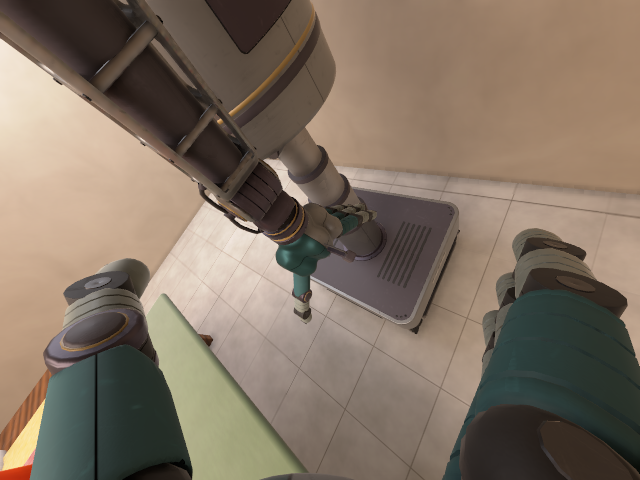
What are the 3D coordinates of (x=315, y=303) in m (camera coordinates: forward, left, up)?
(1.340, 0.026, -0.370)

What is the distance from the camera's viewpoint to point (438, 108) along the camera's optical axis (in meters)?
0.967

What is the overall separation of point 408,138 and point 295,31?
1.011 m

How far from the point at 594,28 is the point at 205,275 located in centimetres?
232.6

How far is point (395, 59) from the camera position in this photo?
878mm

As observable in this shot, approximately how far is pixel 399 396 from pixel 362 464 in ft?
0.973

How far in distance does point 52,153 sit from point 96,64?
7.929 ft

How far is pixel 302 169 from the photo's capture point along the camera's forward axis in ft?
1.997

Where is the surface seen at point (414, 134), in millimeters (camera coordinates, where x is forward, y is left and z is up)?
(1148, -472, 527)

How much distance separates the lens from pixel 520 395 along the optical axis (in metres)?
0.053

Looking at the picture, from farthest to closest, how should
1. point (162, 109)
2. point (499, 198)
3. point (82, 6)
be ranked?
point (499, 198) > point (162, 109) > point (82, 6)

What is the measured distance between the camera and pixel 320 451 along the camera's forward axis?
100.7 cm

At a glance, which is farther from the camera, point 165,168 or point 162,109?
point 165,168

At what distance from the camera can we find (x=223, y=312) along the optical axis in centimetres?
166.6

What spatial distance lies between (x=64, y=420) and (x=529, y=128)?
4.151 ft

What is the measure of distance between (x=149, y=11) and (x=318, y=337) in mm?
1288

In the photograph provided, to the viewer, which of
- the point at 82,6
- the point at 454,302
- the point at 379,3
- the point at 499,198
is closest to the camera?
the point at 82,6

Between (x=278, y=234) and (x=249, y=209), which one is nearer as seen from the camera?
(x=249, y=209)

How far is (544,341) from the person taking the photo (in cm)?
6.5

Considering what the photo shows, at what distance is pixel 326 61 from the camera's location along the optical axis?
1.321ft

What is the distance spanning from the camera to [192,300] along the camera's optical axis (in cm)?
189.9

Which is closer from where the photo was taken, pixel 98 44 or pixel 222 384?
pixel 98 44

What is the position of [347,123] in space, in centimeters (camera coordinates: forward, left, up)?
(131.0, -15.7, 66.4)
